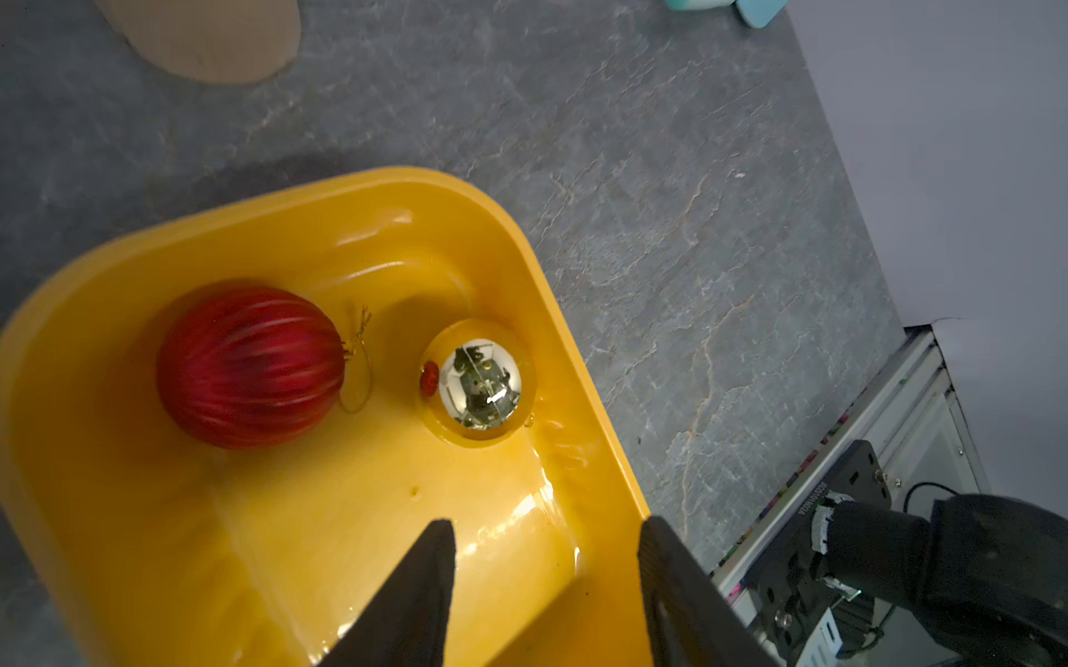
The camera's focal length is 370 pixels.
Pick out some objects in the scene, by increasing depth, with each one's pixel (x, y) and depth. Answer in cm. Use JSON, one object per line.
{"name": "red ribbed ornament", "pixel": [252, 367], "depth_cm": 12.7}
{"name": "yellow plastic bin", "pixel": [158, 546], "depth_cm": 13.7}
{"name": "beige round object", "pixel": [222, 41], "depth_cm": 17.7}

